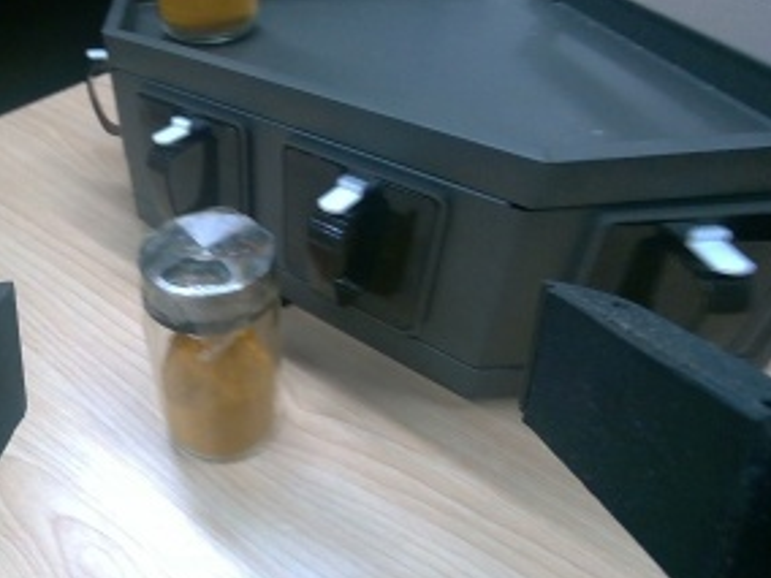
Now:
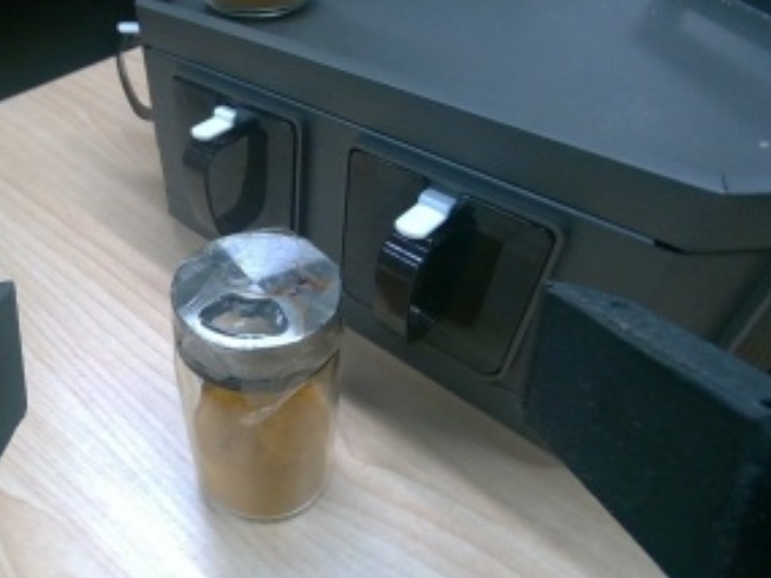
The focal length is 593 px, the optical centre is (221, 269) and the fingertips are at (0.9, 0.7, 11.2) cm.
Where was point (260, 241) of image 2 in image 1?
[209, 218]
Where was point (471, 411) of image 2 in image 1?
[395, 365]
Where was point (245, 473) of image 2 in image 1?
[205, 413]
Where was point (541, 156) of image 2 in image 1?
[428, 141]
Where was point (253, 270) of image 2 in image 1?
[204, 239]
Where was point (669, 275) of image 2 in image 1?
[523, 229]
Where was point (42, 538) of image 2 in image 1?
[33, 486]
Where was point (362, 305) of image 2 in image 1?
[302, 280]
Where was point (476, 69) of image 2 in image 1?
[386, 81]
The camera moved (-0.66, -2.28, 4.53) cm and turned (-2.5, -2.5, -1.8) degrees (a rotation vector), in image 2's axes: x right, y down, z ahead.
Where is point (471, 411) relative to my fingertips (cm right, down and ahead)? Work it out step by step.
In image 1: (395, 365)
Lens distortion: small
Corrected for the turn = (395, 365) rotated by (2.5, 2.5, 1.8) degrees = (420, 346)
Shift in y = 346 - 411 = -65 px
Pixels from centre = 346 - 269 = 77 px
Depth = (focal length · move down - pixels from centre · move ahead) / shift = (593 · (-2.28) - 77 · 4.53) / (-65) = (-1352.04 - 348.81) / (-65) = -1700.85 / (-65) = 26.2 cm
Right of the camera = (x - centre x) · depth / focal length = (471 - 221) · 26.2 / 593 = 11.0 cm
Down from the camera = (y - centre y) · depth / focal length = (411 - 269) · 26.2 / 593 = 6.3 cm
From the fingertips = (right, down, depth) - fingertips = (11.0, 6.3, 26.2) - (0.9, 0.7, 11.2) = (10.1, 5.6, 15.0) cm
Between the fingers? no
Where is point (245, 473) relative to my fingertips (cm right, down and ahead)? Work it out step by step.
In image 1: (205, 413)
Lens distortion: small
Corrected for the turn = (205, 413) rotated by (2.5, 2.5, 1.8) degrees = (227, 386)
Shift in y = 386 - 473 = -87 px
Pixels from centre = 386 - 269 = 117 px
Depth = (focal length · move down - pixels from centre · move ahead) / shift = (593 · (-2.28) - 117 · 4.53) / (-87) = (-1352.04 - 530.01) / (-87) = -1882.05 / (-87) = 21.6 cm
Right of the camera = (x - centre x) · depth / focal length = (245 - 221) · 21.6 / 593 = 0.9 cm
Down from the camera = (y - centre y) · depth / focal length = (473 - 269) · 21.6 / 593 = 7.4 cm
From the fingertips = (right, down, depth) - fingertips = (0.9, 7.4, 21.6) - (0.9, 0.7, 11.2) = (0.0, 6.7, 10.4) cm
Between the fingers? no
